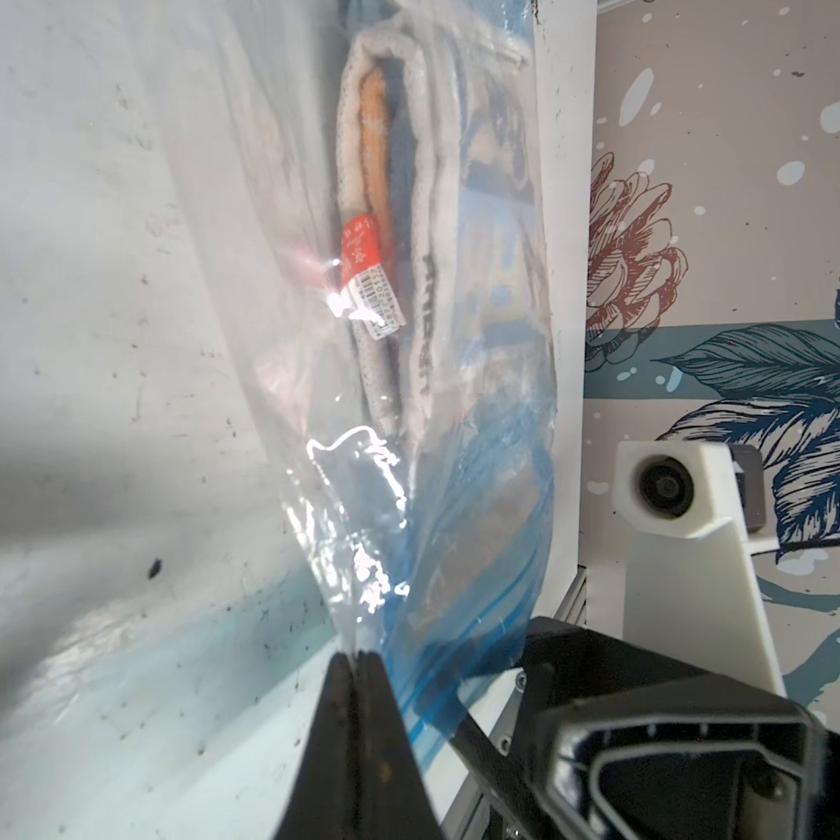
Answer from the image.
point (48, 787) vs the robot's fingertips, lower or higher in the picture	Lower.
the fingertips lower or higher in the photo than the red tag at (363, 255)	Lower.
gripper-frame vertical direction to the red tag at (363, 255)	Up.
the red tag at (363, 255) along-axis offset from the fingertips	9 cm.
